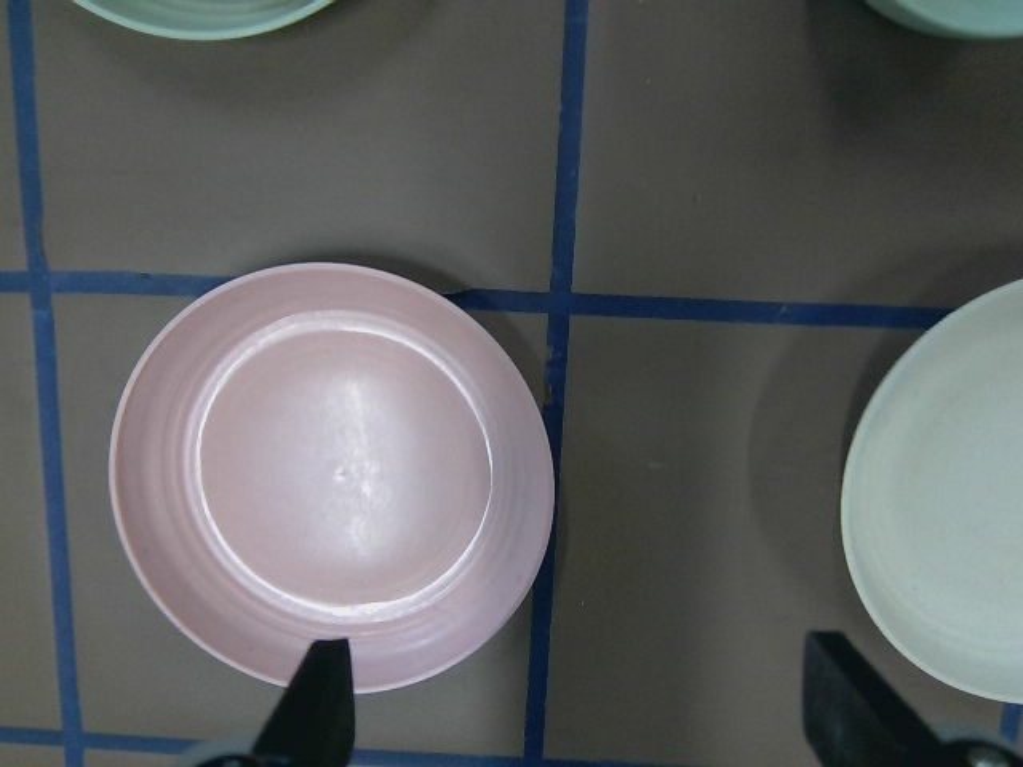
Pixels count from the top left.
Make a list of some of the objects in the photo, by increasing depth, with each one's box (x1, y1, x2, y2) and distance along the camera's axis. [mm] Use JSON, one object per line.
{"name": "white plate", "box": [842, 281, 1023, 701], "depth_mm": 346}
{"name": "pink plate", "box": [110, 264, 553, 692], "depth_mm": 356}

